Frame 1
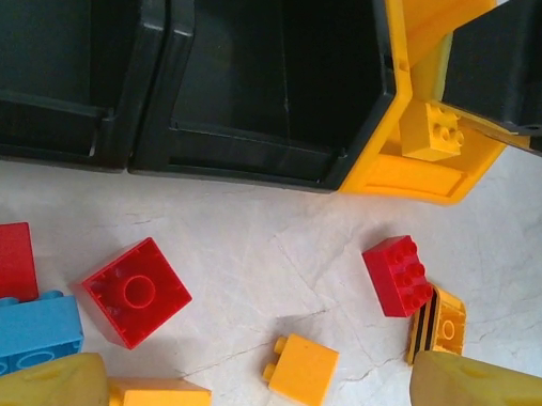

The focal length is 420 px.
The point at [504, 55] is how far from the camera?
19.6 cm
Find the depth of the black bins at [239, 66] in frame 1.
26.1 cm
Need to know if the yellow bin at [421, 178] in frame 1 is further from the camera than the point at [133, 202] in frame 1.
Yes
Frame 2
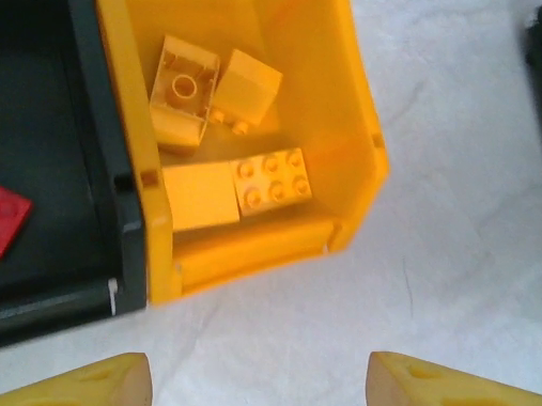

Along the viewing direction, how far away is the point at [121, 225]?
15.4 cm
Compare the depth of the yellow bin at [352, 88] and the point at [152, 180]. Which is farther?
The yellow bin at [352, 88]
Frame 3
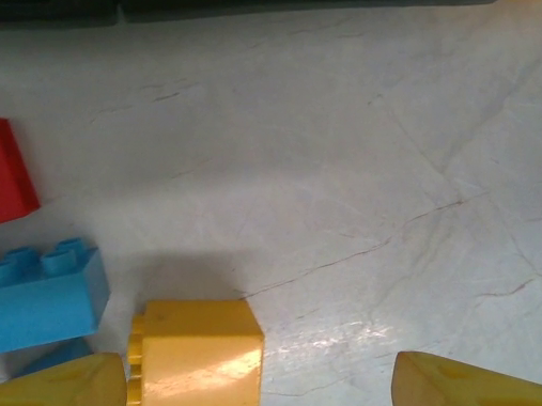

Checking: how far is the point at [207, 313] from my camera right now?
14.7 cm
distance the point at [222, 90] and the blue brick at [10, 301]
9.6 cm
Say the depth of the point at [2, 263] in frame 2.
19.8 cm
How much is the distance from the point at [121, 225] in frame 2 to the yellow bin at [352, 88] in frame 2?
13.0 cm
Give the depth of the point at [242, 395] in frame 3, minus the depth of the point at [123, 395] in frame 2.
6.0 cm
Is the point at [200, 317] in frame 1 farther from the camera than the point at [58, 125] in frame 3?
Yes
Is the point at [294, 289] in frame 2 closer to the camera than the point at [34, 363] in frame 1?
No
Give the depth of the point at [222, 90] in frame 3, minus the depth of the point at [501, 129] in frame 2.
-22.1 cm
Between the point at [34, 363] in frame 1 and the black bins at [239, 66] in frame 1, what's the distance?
19.4 cm
